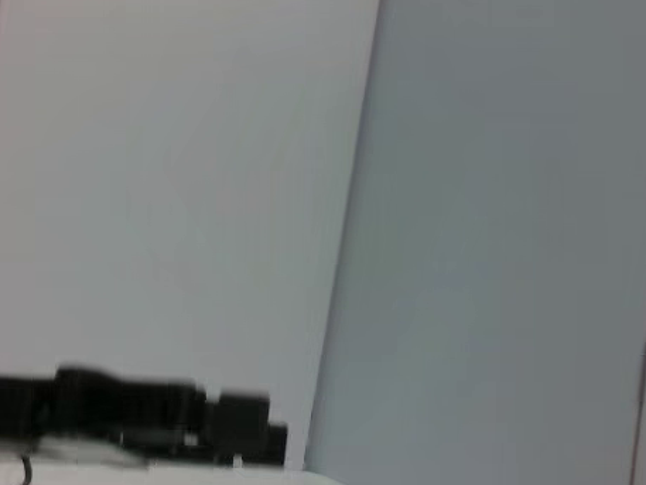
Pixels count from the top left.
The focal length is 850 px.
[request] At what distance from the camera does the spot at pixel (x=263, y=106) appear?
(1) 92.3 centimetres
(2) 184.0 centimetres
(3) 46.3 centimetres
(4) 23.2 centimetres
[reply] (1) 92.3 centimetres
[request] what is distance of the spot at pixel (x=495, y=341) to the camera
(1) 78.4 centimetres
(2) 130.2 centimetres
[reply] (1) 78.4 centimetres
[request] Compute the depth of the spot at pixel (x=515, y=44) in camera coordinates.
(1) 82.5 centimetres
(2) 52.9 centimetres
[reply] (1) 82.5 centimetres
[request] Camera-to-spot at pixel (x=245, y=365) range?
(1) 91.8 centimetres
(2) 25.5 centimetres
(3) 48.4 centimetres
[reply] (1) 91.8 centimetres
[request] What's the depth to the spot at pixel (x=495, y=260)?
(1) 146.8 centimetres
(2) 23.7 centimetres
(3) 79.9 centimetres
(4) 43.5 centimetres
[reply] (3) 79.9 centimetres
